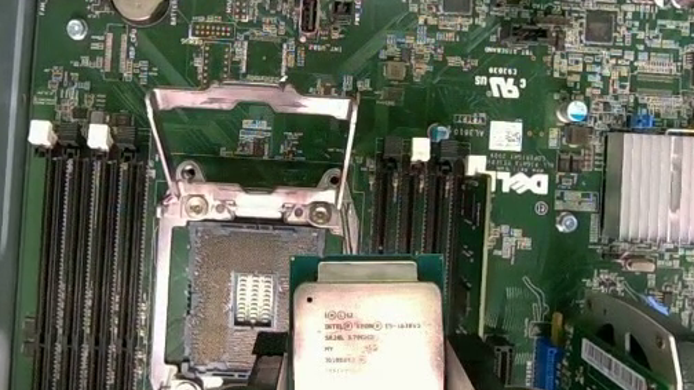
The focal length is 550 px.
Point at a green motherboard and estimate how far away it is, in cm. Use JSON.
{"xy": [457, 57], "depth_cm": 21.4}
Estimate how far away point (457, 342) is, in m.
0.134
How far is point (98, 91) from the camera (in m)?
0.208
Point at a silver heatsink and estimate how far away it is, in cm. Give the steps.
Pixel: (668, 183)
Opposite edges: (664, 243), (670, 135)
Span in the image = √((670 − 664)² + (243 − 135)²) = 108 px
Physical span ≈ 4.1 cm
Depth = focal length × physical span / span in the image = 550 × 4.1 / 108 = 20.9 cm
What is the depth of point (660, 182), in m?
0.205
